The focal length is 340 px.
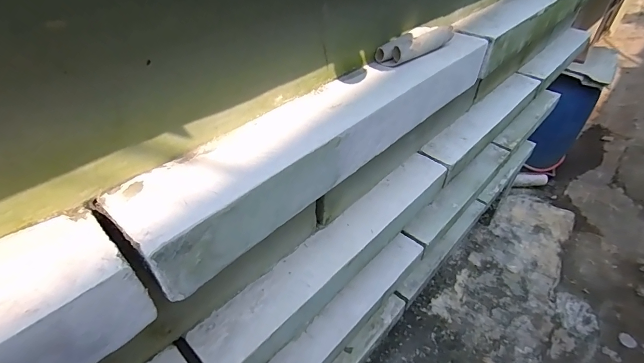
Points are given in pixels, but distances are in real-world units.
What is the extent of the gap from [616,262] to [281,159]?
224.5 cm

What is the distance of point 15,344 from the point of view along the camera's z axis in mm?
211

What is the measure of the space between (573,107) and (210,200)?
2.187m

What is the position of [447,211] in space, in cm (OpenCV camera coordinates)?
(38.3, 9.1, 104.9)

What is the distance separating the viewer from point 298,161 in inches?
13.37

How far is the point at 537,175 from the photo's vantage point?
7.276ft

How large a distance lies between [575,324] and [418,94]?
1767 millimetres

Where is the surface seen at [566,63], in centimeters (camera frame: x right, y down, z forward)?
(88.5, -42.8, 124.5)

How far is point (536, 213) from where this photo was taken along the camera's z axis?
2071 millimetres

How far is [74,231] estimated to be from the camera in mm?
268

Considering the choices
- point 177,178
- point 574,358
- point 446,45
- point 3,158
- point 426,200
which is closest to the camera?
point 3,158

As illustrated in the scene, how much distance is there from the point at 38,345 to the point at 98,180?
127mm

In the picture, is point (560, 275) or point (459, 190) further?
point (560, 275)

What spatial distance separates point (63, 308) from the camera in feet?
0.736

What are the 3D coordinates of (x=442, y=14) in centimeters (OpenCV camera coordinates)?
(20.5, -28.5, 58.6)

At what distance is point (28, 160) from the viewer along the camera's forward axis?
0.819ft

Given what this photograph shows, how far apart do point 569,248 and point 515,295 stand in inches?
19.61

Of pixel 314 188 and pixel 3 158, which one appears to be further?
pixel 314 188

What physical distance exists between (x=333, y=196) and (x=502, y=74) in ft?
2.434

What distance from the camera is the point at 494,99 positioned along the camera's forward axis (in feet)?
3.223

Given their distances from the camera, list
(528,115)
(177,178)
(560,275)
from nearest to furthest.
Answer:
1. (177,178)
2. (528,115)
3. (560,275)

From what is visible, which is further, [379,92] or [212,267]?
[379,92]

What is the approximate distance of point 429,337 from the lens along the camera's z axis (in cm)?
157.1
